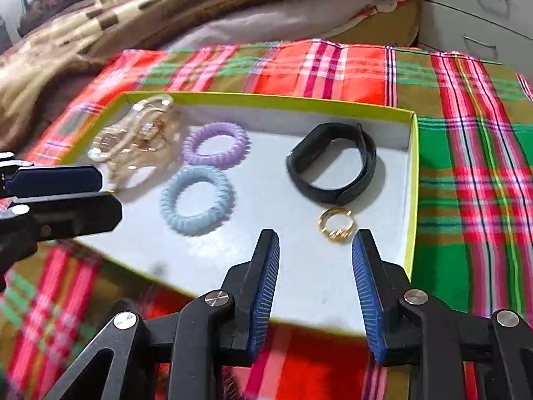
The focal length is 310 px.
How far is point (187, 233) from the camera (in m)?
0.187
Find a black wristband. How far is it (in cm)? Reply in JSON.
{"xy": [316, 189], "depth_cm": 18.9}
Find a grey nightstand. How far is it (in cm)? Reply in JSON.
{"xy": [491, 17], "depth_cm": 62.9}
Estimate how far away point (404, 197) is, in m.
0.195
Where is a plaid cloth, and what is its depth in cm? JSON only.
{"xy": [491, 177], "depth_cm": 20.0}
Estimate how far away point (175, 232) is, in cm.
18.8
